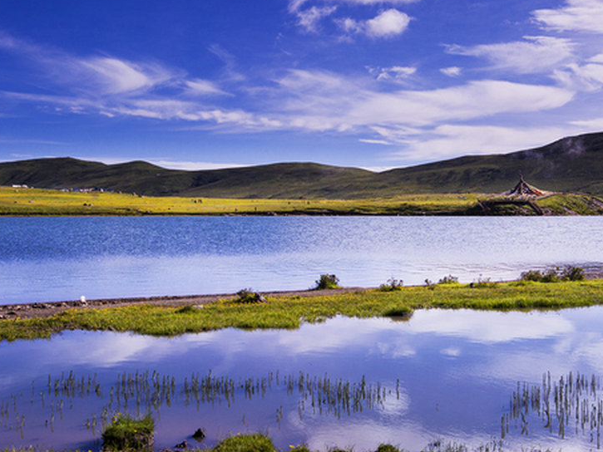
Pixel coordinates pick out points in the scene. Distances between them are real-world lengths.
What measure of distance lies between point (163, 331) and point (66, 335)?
16.8 feet

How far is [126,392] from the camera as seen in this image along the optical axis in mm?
20970

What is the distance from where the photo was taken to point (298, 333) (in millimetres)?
30984

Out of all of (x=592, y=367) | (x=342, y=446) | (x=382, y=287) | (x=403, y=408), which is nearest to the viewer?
(x=342, y=446)

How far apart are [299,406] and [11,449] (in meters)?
8.23

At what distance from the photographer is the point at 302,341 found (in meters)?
29.0

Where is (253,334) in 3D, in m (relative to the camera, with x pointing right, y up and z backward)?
(-2.56, -5.96, -31.12)

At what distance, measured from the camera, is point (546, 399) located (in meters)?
18.3

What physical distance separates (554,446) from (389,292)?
93.8 ft

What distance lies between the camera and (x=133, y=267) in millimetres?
65944

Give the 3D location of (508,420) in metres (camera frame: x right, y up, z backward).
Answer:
(6.46, -6.07, -17.05)

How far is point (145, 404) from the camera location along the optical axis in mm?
19812

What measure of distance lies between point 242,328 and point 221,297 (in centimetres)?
1115

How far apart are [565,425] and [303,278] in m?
40.5

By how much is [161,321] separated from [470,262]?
46857 millimetres

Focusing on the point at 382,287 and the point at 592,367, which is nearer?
the point at 592,367

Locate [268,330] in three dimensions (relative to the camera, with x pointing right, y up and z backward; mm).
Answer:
(-1800, -5919, -32054)

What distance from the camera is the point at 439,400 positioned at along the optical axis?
1920 cm

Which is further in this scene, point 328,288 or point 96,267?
point 96,267

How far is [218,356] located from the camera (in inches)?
1034

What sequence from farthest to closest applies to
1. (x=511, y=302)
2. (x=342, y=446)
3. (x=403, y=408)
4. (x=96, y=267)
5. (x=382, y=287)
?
(x=96, y=267)
(x=382, y=287)
(x=511, y=302)
(x=403, y=408)
(x=342, y=446)

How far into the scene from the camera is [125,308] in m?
37.7

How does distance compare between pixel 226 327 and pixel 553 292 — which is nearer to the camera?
pixel 226 327
